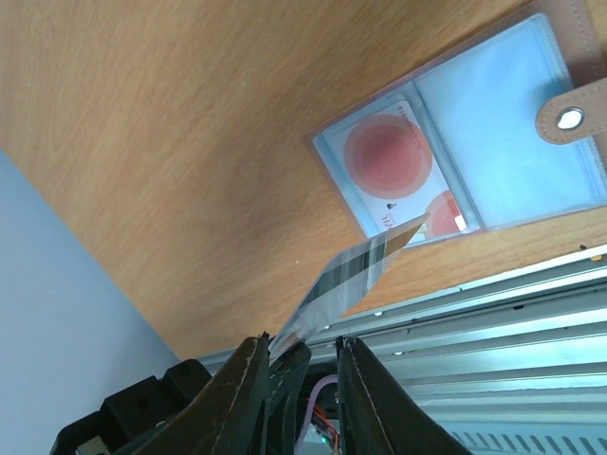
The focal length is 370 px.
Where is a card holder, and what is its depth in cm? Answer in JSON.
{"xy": [456, 142], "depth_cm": 19.9}
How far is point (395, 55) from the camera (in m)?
0.202
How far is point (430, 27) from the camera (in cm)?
18.6
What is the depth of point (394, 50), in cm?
20.1
